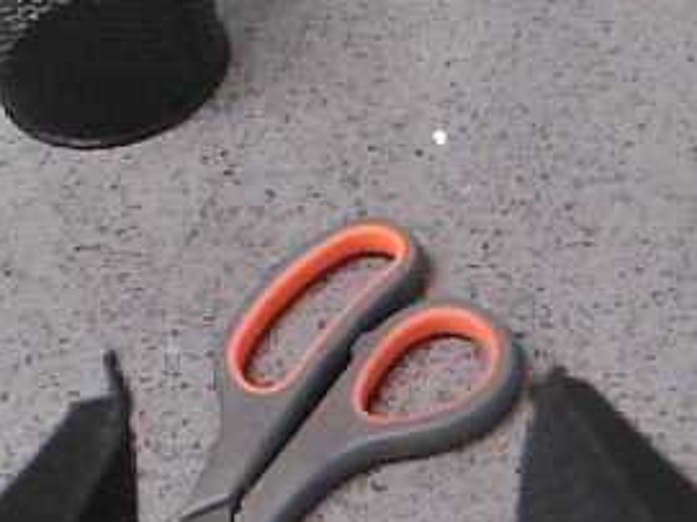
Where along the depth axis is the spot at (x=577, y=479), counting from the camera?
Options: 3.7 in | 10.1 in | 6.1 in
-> 3.7 in
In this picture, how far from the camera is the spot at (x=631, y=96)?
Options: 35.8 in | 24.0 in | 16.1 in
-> 16.1 in
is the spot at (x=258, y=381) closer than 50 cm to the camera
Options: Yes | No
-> Yes
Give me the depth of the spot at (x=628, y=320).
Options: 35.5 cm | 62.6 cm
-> 35.5 cm
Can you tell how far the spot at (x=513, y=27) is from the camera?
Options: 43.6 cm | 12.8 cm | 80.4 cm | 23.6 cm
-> 43.6 cm
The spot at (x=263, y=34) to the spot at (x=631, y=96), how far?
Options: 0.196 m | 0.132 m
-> 0.132 m
